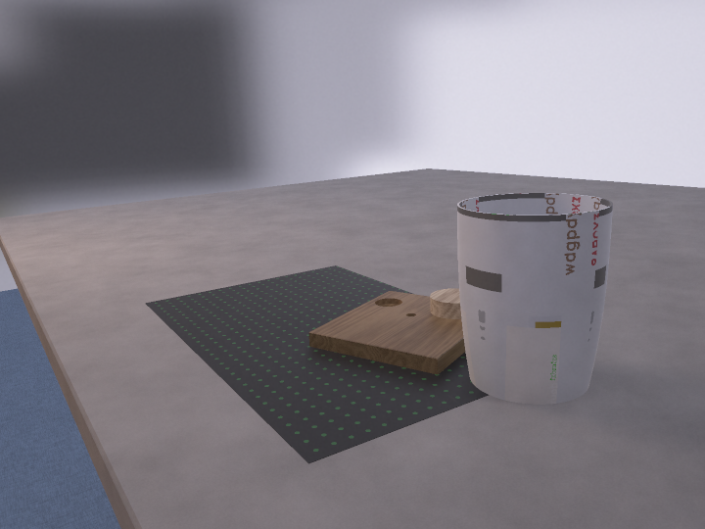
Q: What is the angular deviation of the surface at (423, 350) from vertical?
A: 89°
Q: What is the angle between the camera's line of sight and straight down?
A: 76°
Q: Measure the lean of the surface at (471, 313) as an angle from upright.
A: 4°
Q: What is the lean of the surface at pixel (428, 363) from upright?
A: 0°
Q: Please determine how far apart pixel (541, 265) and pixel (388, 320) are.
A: 16 centimetres
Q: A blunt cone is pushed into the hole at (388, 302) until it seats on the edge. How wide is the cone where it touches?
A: 2 centimetres
